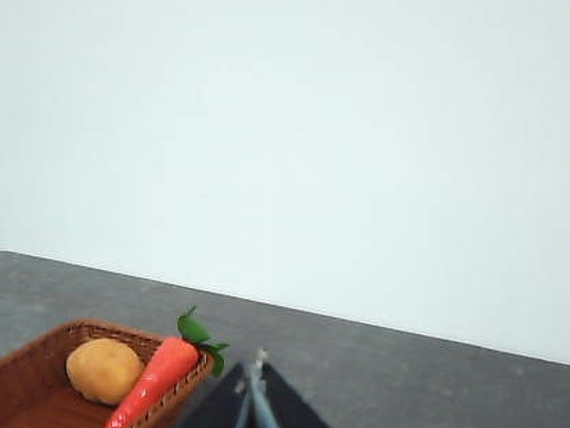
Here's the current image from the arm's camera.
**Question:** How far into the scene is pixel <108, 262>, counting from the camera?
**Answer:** ~96.6 cm.

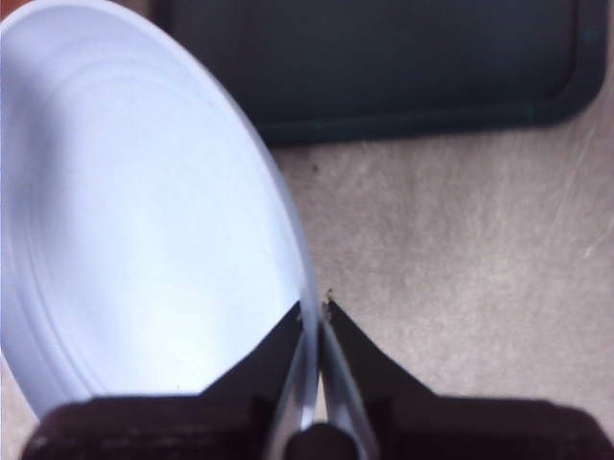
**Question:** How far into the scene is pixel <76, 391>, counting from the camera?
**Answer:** ~19.9 cm.

